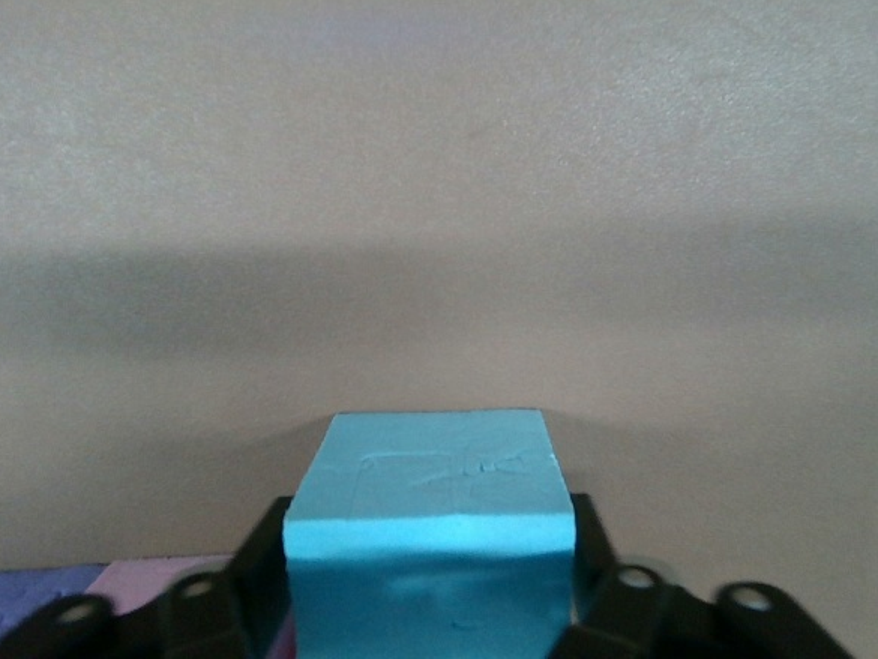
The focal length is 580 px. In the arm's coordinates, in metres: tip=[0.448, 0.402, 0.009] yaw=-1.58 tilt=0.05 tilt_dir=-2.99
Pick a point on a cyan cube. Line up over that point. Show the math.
Cyan cube: at (426, 538)
Going straight down, the gripper lands at: (434, 512)
Gap right in the image ≈ 0.001 m
Gap up in the image ≈ 0.018 m (measured parallel to the ground, though from here the point appears below the landing spot)
Image right, in the arm's axes = (cos(yaw), sin(yaw)) = (cos(-1.58), sin(-1.58)) = (-0.009, -1.000)
Image up, in the arm's axes = (-sin(yaw), cos(yaw)) = (1.000, -0.009)
Move = gap right × image right + gap up × image up = 0.001 × (-0.009, -1.000) + 0.018 × (1.000, -0.009) = (0.018, -0.001) m
Target = tip + move = (0.448, 0.402) + (0.018, -0.001) = (0.466, 0.401) m
Distance to move = √(0.018² + (-0.001)²) = 0.018 m
Lined up before moving (within 0.02 m)? 0.018 < 0.02, so yes
